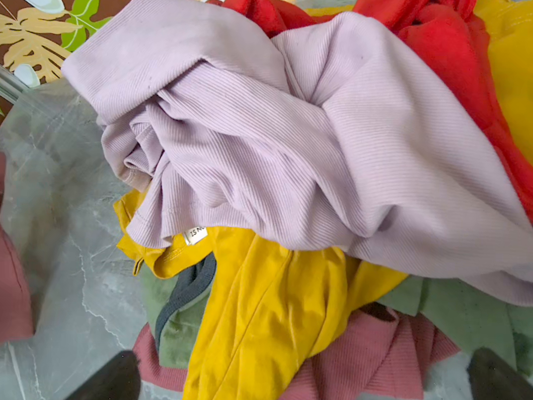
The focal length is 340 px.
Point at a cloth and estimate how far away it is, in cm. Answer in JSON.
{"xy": [478, 320], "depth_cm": 19.7}
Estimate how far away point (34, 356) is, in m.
0.35
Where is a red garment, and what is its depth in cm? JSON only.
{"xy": [448, 45], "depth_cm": 22.4}
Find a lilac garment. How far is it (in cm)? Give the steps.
Location: (303, 137)
Endpoints: (307, 249), (344, 13)
Apparent span = √((344 - 307)² + (249 - 13)²) = 239 px
Actual span ≈ 13.4 cm
Distance = focal length · actual span / apparent span = 340 · 13.4 / 239 = 19.1 cm
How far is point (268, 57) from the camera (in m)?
0.21
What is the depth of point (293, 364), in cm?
17.9
